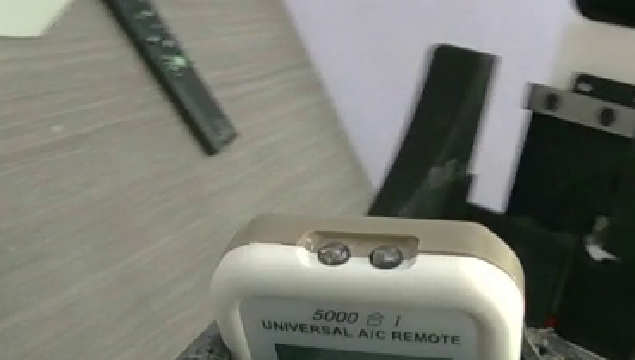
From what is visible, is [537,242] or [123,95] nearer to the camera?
[537,242]

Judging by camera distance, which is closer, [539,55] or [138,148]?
[138,148]

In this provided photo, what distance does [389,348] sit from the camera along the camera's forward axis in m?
0.11

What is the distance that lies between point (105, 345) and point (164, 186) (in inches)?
5.20

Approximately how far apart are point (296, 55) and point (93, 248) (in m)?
0.38

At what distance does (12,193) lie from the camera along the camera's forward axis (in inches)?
16.93

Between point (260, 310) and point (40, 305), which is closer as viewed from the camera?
point (260, 310)

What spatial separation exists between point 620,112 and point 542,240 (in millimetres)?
46

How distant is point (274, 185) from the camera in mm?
648

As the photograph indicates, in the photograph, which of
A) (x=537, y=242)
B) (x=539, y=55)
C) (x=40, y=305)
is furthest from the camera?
(x=539, y=55)

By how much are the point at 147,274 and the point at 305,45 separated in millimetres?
389

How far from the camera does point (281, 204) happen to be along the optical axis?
2.120 feet

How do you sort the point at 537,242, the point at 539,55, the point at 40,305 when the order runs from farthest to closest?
the point at 539,55 → the point at 40,305 → the point at 537,242

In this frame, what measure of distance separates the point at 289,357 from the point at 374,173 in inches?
27.99

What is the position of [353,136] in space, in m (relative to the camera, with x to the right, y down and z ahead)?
(0.042, -0.045, 0.821)

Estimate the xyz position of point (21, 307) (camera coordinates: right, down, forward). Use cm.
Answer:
(-15.3, 6.8, 40.3)

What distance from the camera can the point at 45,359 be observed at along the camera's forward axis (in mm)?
402

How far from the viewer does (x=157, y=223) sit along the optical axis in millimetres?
513

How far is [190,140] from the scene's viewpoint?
578 millimetres

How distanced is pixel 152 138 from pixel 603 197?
0.38 metres

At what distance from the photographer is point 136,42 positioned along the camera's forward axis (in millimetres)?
565

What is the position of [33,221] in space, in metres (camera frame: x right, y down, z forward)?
(-0.156, 0.024, 0.433)

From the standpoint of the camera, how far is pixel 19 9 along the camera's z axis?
0.46m
